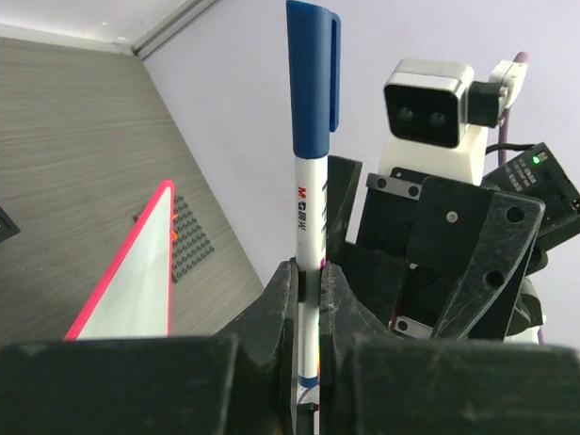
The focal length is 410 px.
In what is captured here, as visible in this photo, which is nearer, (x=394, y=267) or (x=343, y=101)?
(x=394, y=267)

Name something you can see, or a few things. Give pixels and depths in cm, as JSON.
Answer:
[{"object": "grey studded plate", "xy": [189, 244], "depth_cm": 76.2}, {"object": "marker", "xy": [310, 180], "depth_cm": 12.1}]

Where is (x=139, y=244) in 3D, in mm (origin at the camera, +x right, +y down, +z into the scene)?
(-127, 23, 353)

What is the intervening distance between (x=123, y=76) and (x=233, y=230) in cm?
37.4

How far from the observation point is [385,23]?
724mm

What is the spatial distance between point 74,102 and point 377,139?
530 millimetres

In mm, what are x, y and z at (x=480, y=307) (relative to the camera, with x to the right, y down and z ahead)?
(84, 39, 173)

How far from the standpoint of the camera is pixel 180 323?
66.7cm

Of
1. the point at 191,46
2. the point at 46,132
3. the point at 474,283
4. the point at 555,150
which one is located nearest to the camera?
the point at 474,283

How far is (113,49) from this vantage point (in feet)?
2.707

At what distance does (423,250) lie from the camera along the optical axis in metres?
0.217

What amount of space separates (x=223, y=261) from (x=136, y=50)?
1.602 ft

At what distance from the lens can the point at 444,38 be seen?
696 mm

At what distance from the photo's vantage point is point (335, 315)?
0.295 ft

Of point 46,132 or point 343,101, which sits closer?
point 46,132

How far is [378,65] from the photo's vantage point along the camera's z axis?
2.450 feet

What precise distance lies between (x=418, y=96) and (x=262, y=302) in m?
0.151

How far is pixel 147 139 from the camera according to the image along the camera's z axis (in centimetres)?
78.8
